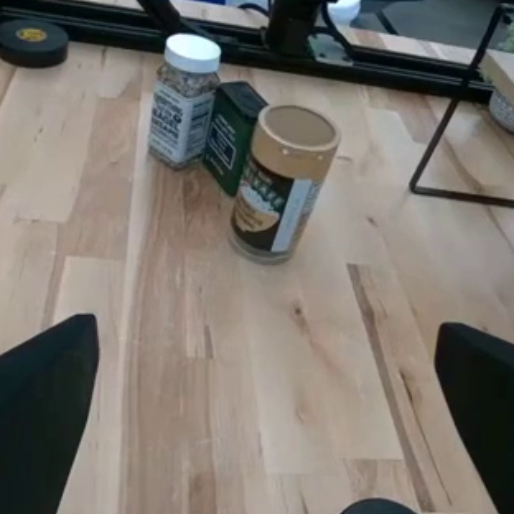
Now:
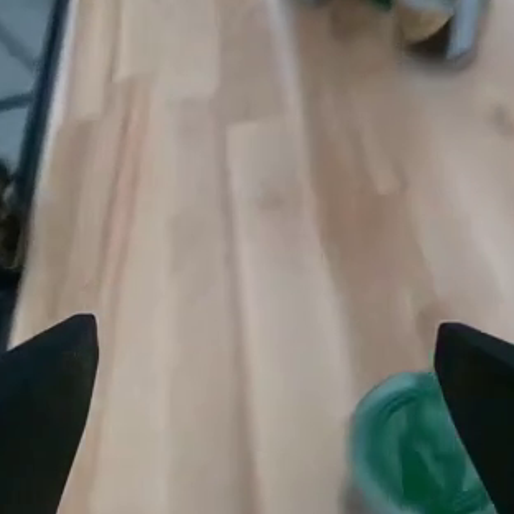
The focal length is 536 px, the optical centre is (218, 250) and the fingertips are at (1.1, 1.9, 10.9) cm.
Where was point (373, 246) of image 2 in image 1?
[169, 406]
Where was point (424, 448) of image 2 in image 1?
out of view
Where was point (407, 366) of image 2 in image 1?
out of view
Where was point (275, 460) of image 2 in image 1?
out of view
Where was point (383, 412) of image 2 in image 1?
out of view
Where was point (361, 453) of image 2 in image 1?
out of view
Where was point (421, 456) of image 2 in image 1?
out of view
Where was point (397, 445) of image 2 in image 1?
out of view
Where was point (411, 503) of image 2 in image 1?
out of view
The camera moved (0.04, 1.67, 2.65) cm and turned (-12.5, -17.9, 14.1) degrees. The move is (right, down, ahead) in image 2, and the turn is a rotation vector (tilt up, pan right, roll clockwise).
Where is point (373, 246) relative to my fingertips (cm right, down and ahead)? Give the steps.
Match in image 1: (169, 406)
Lens distortion: small
Corrected for the turn = (169, 406) rotated by (12.5, 17.9, -14.1) degrees = (361, 274)
Shift in y = 274 - 246 = 28 px
Pixels from centre = 274 - 250 = 24 px
Depth = (focal length * move down - pixels from centre * move ahead) / shift = (536 * 1.67 - 24 * 2.65) / 28 = (895.12 - 63.6) / 28 = 831.52 / 28 = 29.7 cm
Right of the camera = (x - centre x) * depth / focal length = (373 - 218) * 29.7 / 536 = 8.6 cm
Down from the camera = (y - centre y) * depth / focal length = (246 - 250) * 29.7 / 536 = -0.2 cm
Offset = (right, down, depth) - fingertips = (8.6, -0.2, 29.7) - (1.1, 1.9, 10.9) = (7.5, -2.1, 18.8) cm
Between the fingers? no
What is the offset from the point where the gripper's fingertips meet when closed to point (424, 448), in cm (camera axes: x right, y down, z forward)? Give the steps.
Match in image 1: out of view, so can't triangulate
Depth by eye ~ 14.4 cm
Right of the camera = (x - centre x) * depth / focal length = (424 - 218) * 14.4 / 536 = 5.5 cm
Down from the camera = (y - centre y) * depth / focal length = (448 - 250) * 14.4 / 536 = 5.3 cm
Offset = (right, down, depth) - fingertips = (5.5, 5.3, 14.4) - (1.1, 1.9, 10.9) = (4.4, 3.4, 3.5) cm
Between the fingers? no
